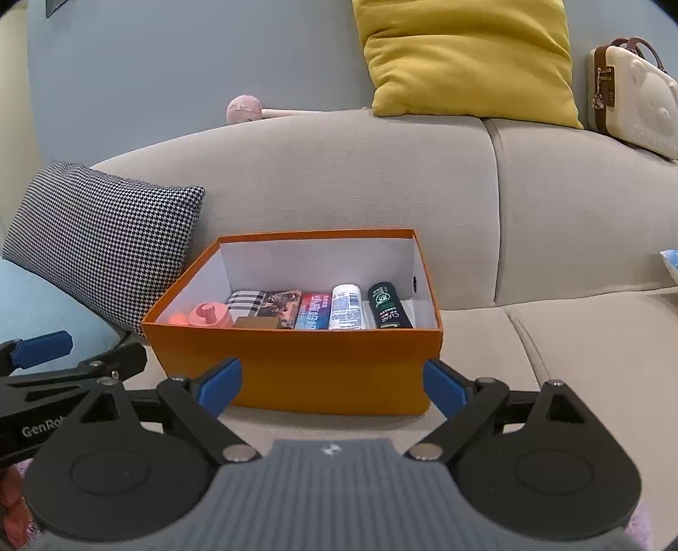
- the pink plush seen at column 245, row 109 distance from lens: 55.3 cm
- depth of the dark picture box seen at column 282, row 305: 44.8 cm
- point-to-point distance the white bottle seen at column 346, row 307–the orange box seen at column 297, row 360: 15.3 cm
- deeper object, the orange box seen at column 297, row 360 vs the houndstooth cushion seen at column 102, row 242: the houndstooth cushion
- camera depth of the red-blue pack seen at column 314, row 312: 43.9 cm
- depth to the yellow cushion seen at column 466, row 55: 34.1 cm
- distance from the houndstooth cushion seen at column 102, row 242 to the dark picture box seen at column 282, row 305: 31.2 cm
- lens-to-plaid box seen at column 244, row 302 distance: 46.6 cm
